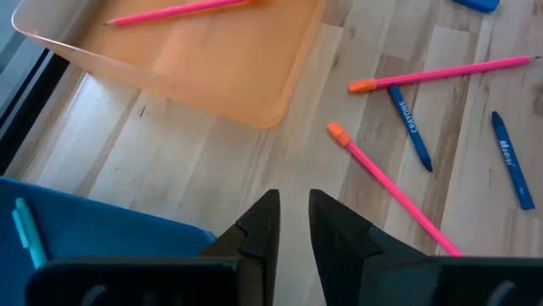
Would you say pixel (x=260, y=243) lies more than 100 millimetres from where the camera is? Yes or no?
No.
Is the thin teal stick seen at (x=30, y=230) less than 400 millimetres out from the lens? Yes or no?
Yes.
For this photo, is pixel (x=72, y=188) or pixel (x=340, y=208) closer to the camera?
Pixel (x=340, y=208).
Which is closer to where the photo was taken from, pixel (x=223, y=64) or pixel (x=353, y=220)?
Pixel (x=353, y=220).
Please report the distance between the lens and pixel (x=250, y=180). A rough figure will do.
250 millimetres.
